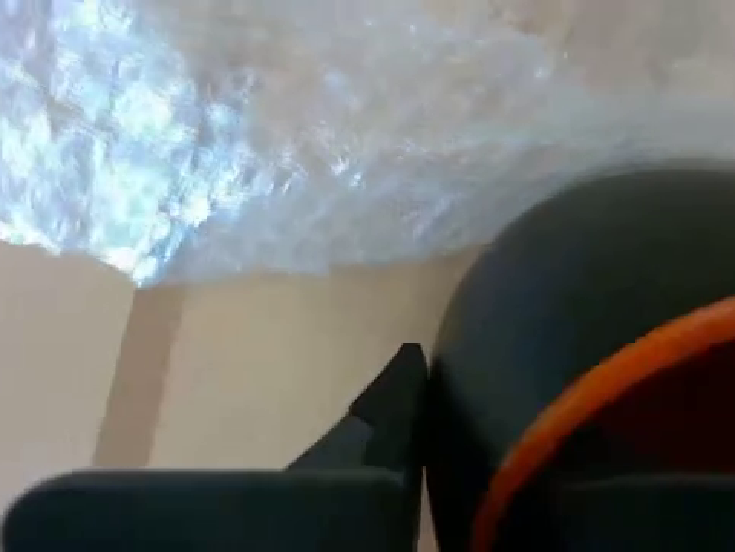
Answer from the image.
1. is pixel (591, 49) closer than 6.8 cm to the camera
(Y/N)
N
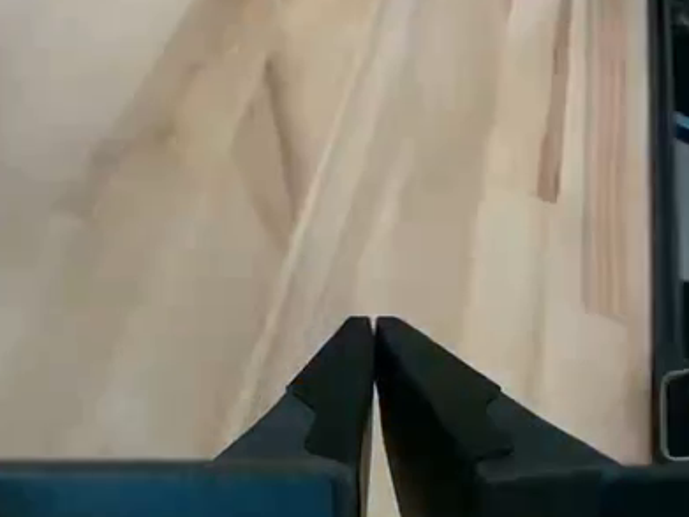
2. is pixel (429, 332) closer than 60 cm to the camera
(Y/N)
Y
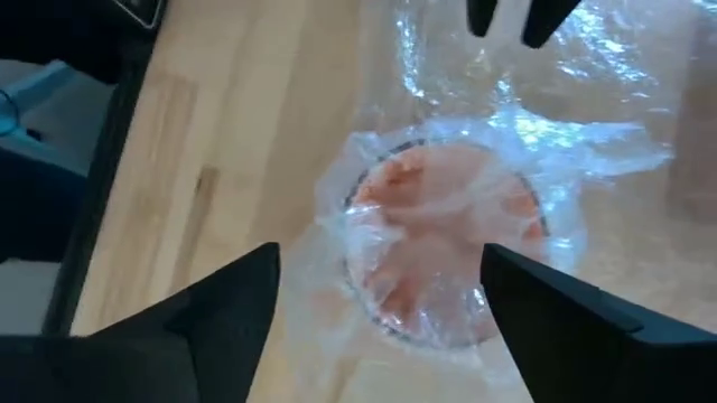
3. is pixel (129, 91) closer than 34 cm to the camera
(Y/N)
Y
